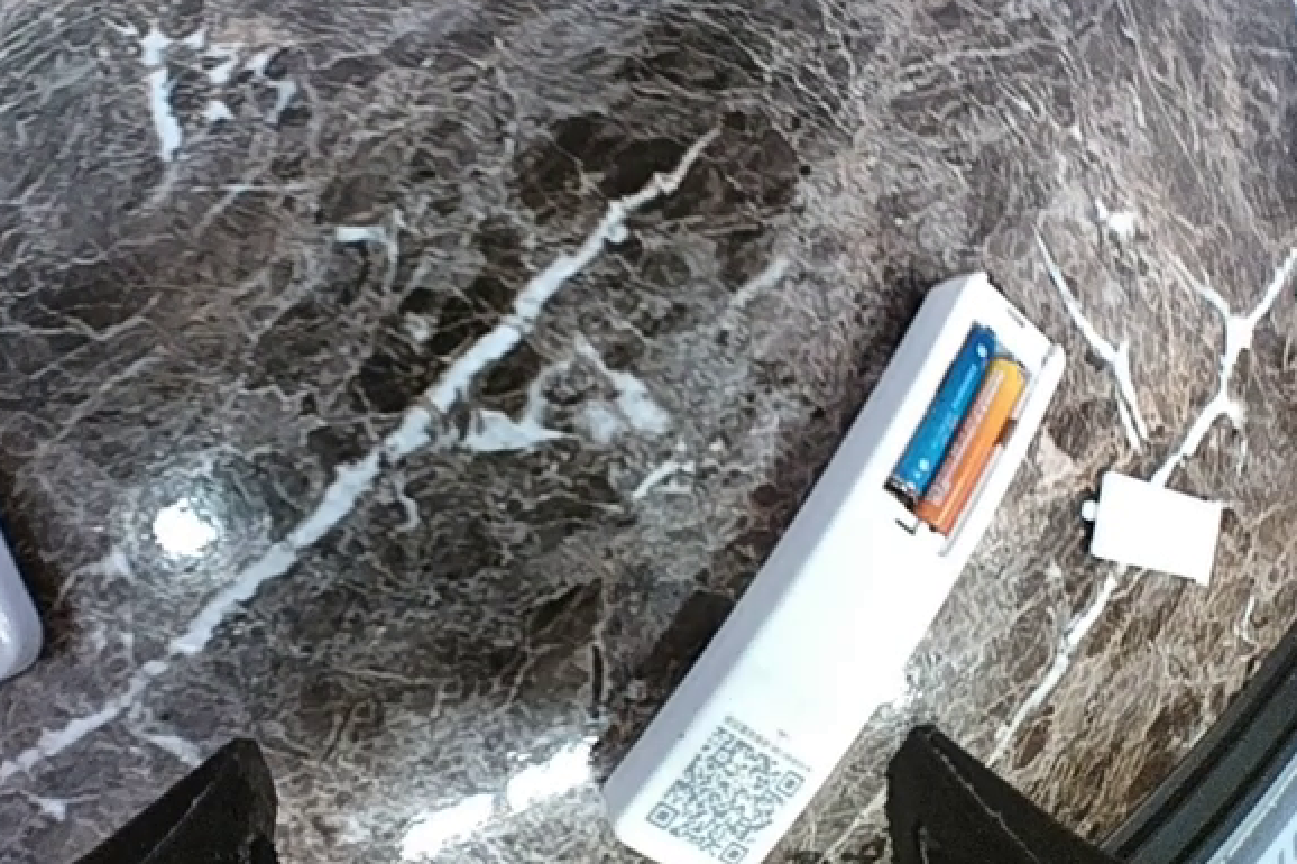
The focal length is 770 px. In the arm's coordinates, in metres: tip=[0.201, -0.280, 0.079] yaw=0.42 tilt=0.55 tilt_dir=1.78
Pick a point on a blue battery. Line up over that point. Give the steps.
Blue battery: pixel (936, 429)
Spot straight below the gripper: (542, 664)
Gap right in the picture: about 0.085 m
Gap up in the picture: about 0.048 m
Picture right, in the arm's axes = (cos(yaw), sin(yaw)) = (cos(0.42), sin(0.42)) = (0.913, 0.408)
Picture up, in the arm's axes = (-sin(yaw), cos(yaw)) = (-0.408, 0.913)
Move = gap right * picture right + gap up * picture up = 0.085 * (0.913, 0.408) + 0.048 * (-0.408, 0.913) = (0.058, 0.079) m
New position = tip + move = (0.201, -0.280) + (0.058, 0.079) = (0.259, -0.201) m
Length of the move = sqrt(0.058^2 + 0.079^2) = 0.098 m
Lined up to begin with (within 0.02 m)? 0.098 >= 0.02, so no
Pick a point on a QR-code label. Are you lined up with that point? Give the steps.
QR-code label: pixel (732, 791)
Spot straight below the gripper: (542, 664)
Gap right in the picture: about 0.038 m
Gap up in the picture: about -0.026 m
Picture right, in the arm's axes = (cos(yaw), sin(yaw)) = (cos(0.42), sin(0.42)) = (0.913, 0.408)
Picture up, in the arm's axes = (-sin(yaw), cos(yaw)) = (-0.408, 0.913)
Move = gap right * picture right + gap up * picture up = 0.038 * (0.913, 0.408) + (-0.026) * (-0.408, 0.913) = (0.045, -0.008) m
New position = tip + move = (0.201, -0.280) + (0.045, -0.008) = (0.246, -0.288) m
Length of the move = sqrt(0.045^2 + (-0.008)^2) = 0.046 m
Lined up (within 0.02 m)? 0.046 >= 0.02, so no
